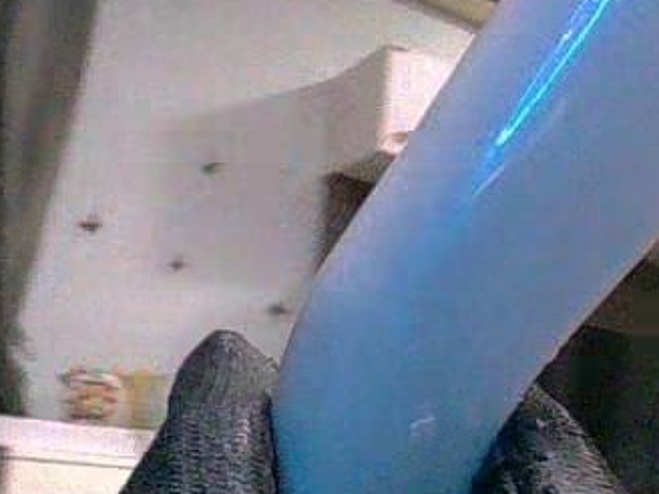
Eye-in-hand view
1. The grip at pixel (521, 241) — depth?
6.9 centimetres.
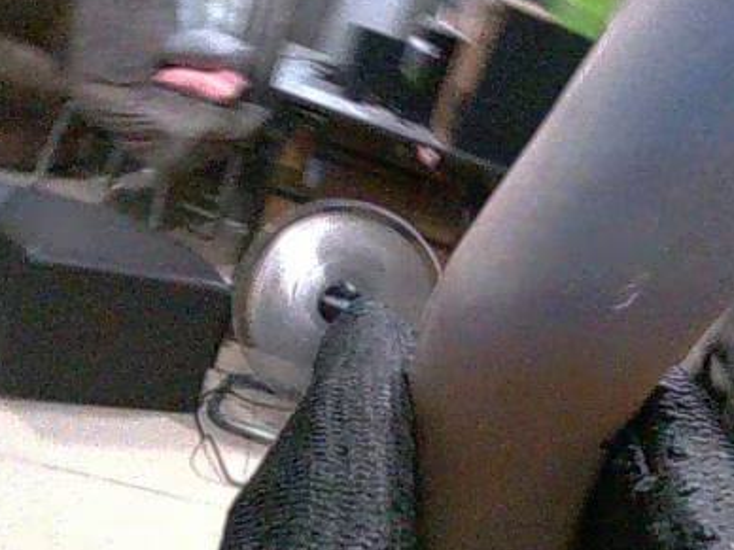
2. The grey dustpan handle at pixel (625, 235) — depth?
6.1 centimetres.
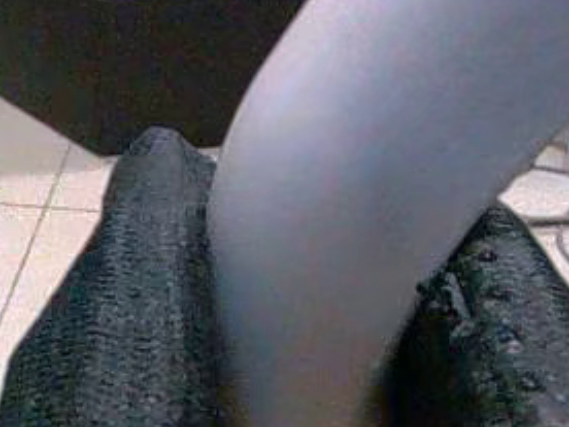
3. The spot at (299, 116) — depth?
6.6 centimetres.
